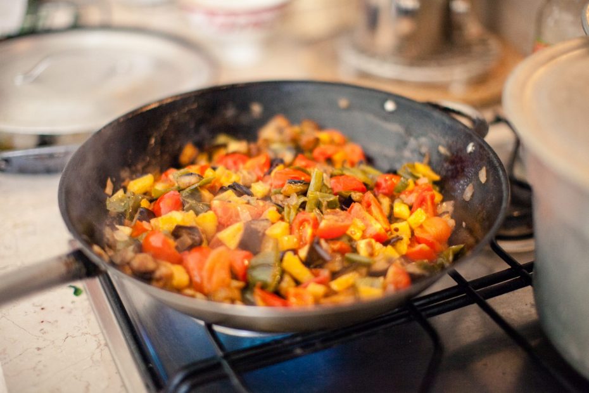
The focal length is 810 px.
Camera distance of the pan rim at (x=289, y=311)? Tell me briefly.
The pan rim at (x=289, y=311) sits about 50.9 cm away.
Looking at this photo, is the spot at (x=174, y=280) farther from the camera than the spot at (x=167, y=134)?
nope
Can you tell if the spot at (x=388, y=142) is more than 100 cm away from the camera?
nope
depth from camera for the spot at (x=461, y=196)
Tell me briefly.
67.0 cm or so.
